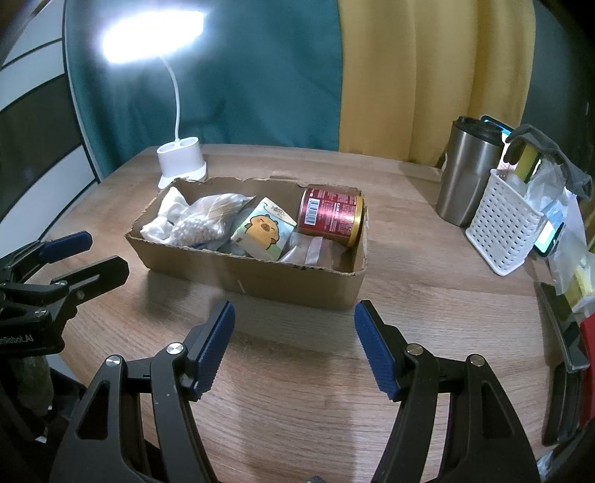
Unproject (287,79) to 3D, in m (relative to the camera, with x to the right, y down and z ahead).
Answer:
(-0.012, -0.344, 0.386)

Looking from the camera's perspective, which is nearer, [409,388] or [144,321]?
[409,388]

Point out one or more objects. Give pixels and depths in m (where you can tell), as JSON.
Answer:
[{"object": "steel tumbler", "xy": [467, 171], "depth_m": 0.242}, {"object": "torn-edged cardboard box", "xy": [260, 277], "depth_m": 0.199}, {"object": "white perforated basket", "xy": [506, 227]}, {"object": "cartoon animal", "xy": [264, 232], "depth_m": 0.216}, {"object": "red can", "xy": [331, 216], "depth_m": 0.223}, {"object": "lit white desk lamp", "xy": [182, 164], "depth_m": 0.400}]

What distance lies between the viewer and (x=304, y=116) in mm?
449

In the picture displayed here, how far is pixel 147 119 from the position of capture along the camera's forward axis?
513mm

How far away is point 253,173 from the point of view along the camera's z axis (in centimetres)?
42.5

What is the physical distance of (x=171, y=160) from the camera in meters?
0.387

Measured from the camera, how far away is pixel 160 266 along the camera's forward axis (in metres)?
0.242

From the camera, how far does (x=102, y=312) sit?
21.3 centimetres

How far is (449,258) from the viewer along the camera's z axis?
0.260 metres

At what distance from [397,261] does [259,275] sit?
0.563 ft

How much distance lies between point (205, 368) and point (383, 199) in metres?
0.360

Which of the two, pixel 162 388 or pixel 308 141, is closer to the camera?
pixel 162 388

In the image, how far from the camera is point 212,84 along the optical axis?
0.417 m

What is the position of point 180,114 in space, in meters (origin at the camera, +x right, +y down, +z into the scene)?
(-0.305, -0.355, 0.494)

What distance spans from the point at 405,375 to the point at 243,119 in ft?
1.859

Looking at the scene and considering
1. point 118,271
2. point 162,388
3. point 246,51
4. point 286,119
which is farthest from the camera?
point 286,119

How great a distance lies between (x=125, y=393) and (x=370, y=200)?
0.375m
